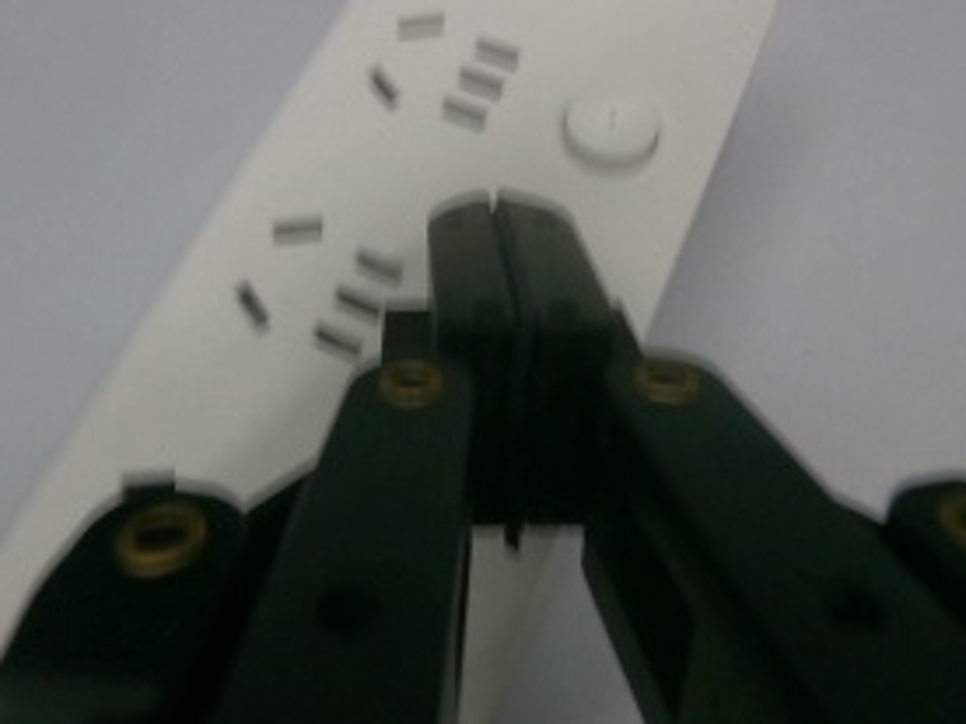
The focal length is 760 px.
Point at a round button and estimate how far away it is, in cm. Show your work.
Position in the image: (610, 120)
Endpoints: (565, 131), (659, 131)
Span in pixels = 659 - 565 = 94 px
Real span ~ 1.4 cm
Depth = focal length * real span / span in pixels = 760 * 1.4 / 94 = 11.3 cm
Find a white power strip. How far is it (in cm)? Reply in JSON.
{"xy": [533, 61], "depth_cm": 12.5}
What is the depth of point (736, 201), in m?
0.148
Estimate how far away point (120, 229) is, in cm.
15.5
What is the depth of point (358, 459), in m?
0.066
